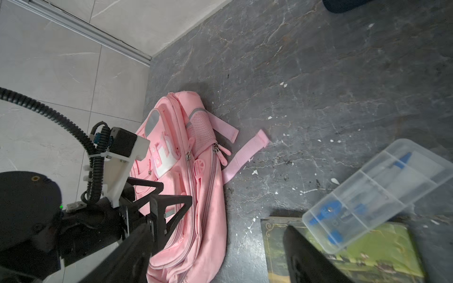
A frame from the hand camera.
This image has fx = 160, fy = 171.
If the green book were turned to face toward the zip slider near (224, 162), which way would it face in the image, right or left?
Left
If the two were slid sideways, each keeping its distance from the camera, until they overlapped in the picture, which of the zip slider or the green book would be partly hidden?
The zip slider
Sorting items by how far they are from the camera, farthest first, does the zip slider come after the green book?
No
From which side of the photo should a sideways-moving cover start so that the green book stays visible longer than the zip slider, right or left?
Left
